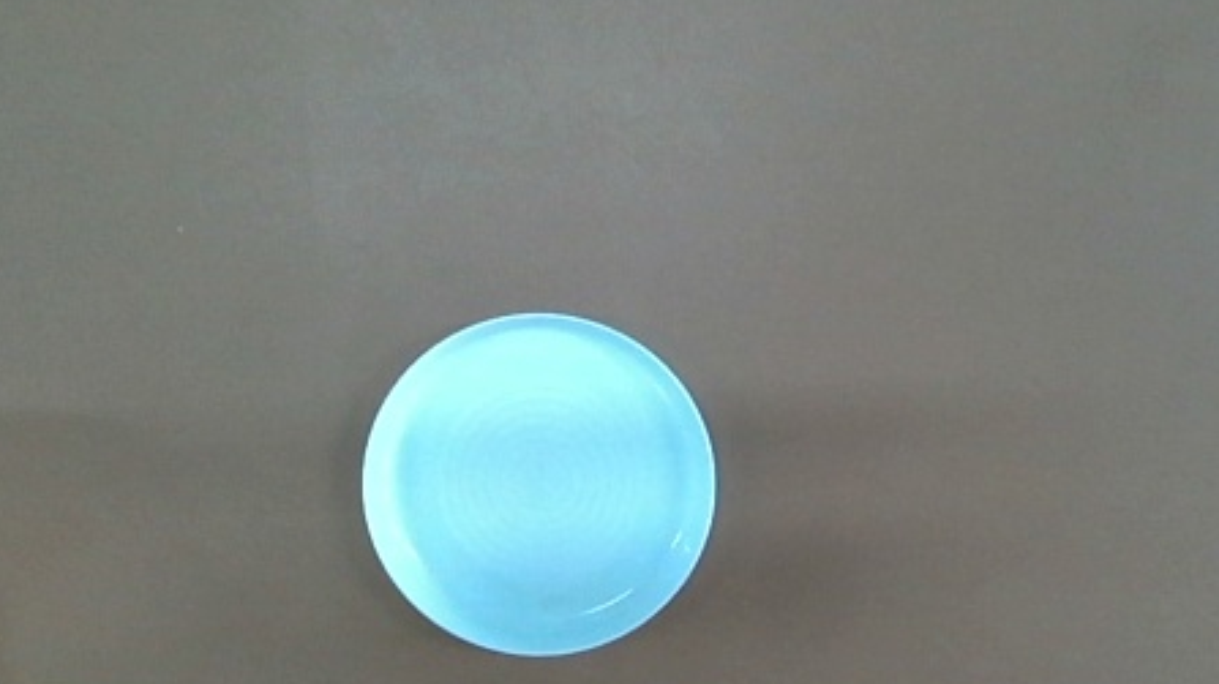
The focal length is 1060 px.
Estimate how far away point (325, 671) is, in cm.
58.3
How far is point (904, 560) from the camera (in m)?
0.594
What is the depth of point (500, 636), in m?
0.573
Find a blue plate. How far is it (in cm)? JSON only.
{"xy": [541, 456], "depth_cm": 57.1}
